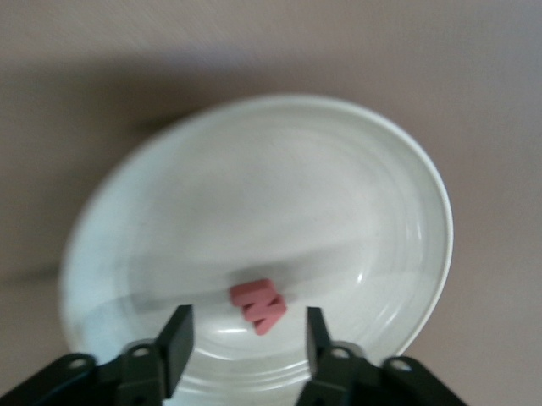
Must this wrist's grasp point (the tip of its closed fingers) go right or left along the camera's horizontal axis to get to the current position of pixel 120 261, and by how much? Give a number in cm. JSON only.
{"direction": "left", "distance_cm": 6.0}

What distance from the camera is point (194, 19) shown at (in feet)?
0.45

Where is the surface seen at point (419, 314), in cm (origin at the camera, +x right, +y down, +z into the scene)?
(9.2, 6.9, 20.4)

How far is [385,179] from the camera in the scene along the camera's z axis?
0.17 meters

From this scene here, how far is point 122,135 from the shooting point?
0.482 ft

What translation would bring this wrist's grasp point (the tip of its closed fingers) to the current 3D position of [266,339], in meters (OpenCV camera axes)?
(0.007, 0.025, 0.040)

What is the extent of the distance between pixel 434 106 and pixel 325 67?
6.7 cm

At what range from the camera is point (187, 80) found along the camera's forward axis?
5.68 inches

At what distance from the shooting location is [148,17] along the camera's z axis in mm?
132

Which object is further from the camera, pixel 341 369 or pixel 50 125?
pixel 50 125

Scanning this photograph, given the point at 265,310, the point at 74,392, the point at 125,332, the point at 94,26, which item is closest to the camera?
the point at 74,392

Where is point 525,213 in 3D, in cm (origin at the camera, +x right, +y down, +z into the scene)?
(17.2, 0.6, 22.1)

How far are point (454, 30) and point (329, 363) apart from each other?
0.545 feet

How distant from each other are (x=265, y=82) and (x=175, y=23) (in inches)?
1.76

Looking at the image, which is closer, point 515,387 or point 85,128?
point 85,128

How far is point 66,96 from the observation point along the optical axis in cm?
13.6

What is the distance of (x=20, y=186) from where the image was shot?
145mm

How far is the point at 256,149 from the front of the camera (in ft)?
0.50

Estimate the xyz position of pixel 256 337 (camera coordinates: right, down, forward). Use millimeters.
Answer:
(-10, 82, 201)

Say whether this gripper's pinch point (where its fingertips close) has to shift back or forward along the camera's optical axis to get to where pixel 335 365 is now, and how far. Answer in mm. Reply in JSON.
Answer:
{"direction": "back", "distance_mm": 56}

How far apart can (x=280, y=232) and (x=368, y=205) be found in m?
0.05

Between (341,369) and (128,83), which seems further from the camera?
(128,83)

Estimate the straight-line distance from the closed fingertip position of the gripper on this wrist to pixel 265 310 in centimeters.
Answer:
2.7

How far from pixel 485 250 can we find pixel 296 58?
185mm

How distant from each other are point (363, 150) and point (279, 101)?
0.05m

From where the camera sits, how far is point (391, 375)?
10.1 cm

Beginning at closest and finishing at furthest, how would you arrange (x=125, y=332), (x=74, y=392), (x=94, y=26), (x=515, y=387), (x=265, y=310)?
(x=74, y=392) < (x=94, y=26) < (x=125, y=332) < (x=265, y=310) < (x=515, y=387)
